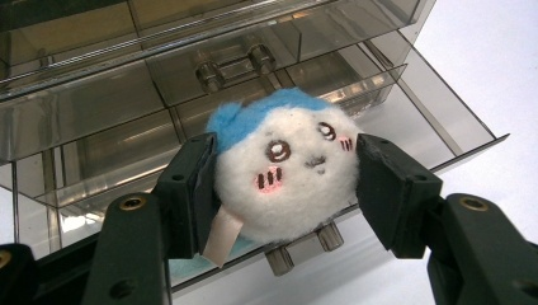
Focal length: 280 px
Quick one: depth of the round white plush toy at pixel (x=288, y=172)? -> Around 7.8 centimetres
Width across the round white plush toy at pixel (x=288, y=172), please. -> Around 4.5 centimetres
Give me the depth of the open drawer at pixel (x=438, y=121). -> Around 16.0 centimetres
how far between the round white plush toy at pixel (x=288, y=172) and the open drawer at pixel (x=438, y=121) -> Around 12.7 centimetres
